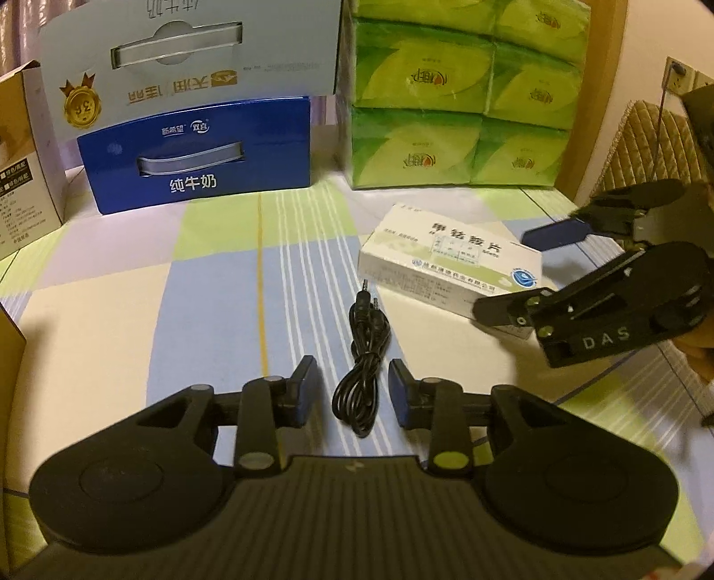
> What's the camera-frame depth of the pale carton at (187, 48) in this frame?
Approximately 0.192 m.
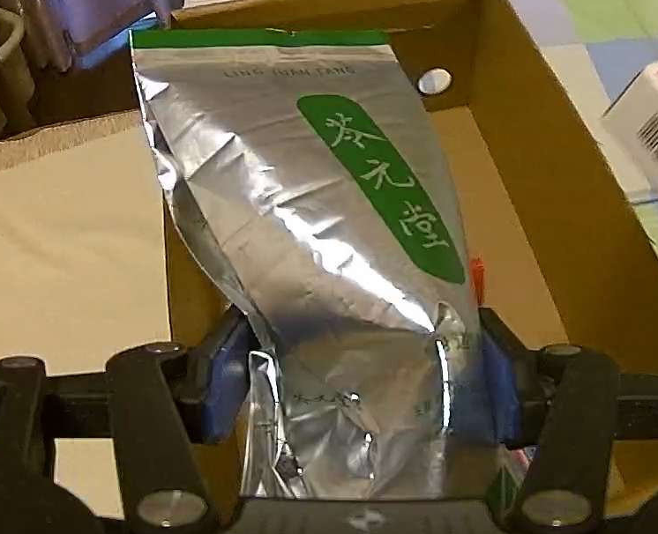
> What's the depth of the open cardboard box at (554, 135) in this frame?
Approximately 0.351 m.
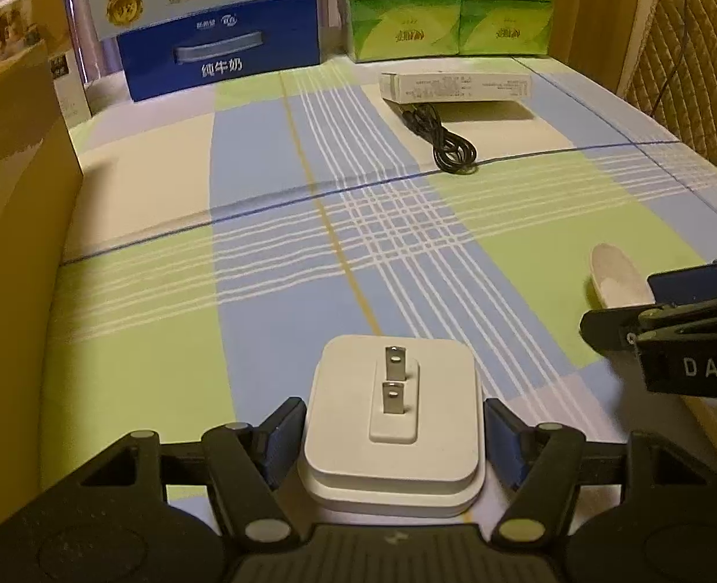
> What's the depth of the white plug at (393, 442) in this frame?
Approximately 0.124 m.
